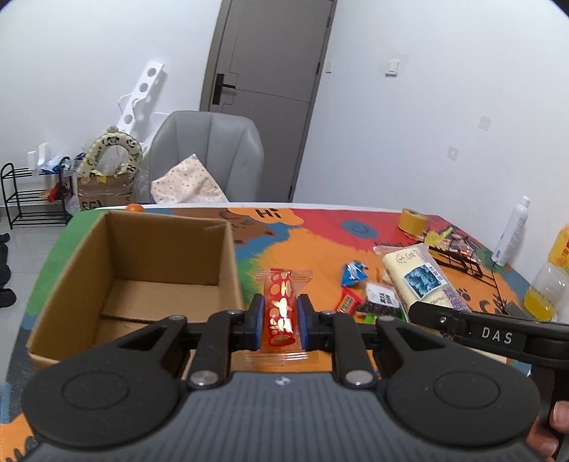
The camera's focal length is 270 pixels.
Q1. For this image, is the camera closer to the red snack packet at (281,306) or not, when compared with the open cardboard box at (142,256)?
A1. yep

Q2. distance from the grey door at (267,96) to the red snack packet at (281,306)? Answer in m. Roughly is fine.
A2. ~1.97 m

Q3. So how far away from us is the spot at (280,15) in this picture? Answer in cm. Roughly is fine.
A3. ~144 cm

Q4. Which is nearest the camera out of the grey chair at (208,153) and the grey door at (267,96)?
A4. the grey chair

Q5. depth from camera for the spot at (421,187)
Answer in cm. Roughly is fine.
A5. ~106 cm

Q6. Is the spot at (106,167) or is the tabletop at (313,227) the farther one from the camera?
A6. the spot at (106,167)

